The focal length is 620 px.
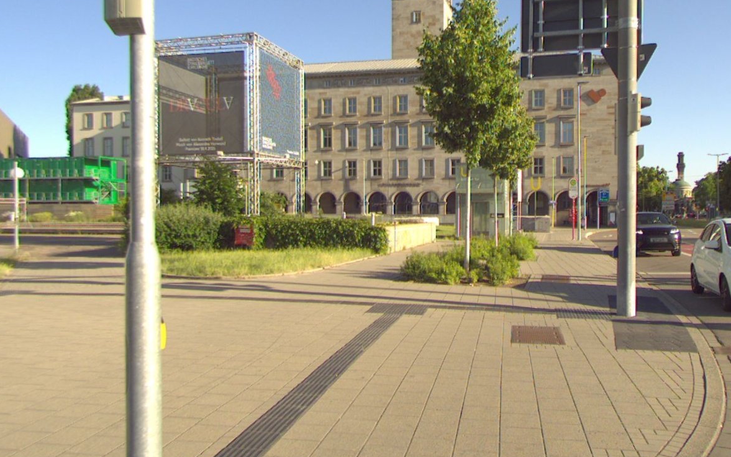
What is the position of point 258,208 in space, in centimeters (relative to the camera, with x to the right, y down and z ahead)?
(-448, -83, 2654)

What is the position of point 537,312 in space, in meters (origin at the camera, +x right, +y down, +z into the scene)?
(2.62, 1.22, 9.23)

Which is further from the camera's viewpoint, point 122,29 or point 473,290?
point 473,290

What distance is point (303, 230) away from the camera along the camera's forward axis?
21486 mm

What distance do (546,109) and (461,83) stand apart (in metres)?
66.5

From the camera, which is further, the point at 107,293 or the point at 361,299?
the point at 107,293

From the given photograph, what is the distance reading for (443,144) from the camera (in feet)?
47.2

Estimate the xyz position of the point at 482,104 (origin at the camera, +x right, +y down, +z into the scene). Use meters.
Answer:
(2.64, -2.67, 13.59)

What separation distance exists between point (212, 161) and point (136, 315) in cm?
1933

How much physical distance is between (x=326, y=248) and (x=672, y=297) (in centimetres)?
1231

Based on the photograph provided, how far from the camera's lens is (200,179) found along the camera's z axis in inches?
1083

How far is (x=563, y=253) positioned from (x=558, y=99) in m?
58.8

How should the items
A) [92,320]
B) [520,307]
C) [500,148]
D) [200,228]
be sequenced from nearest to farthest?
[92,320], [520,307], [500,148], [200,228]

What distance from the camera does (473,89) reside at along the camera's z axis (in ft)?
42.6

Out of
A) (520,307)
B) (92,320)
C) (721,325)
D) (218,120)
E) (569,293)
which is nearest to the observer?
(721,325)

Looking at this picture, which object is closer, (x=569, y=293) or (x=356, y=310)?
(x=356, y=310)

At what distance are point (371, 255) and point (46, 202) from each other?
75.8 meters

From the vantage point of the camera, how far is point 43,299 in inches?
431

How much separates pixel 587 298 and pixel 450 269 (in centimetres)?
318

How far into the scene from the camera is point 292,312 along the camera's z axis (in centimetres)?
933

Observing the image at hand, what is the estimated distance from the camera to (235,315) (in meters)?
8.95

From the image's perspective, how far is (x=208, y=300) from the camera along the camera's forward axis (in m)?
10.5

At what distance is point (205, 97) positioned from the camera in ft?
88.6
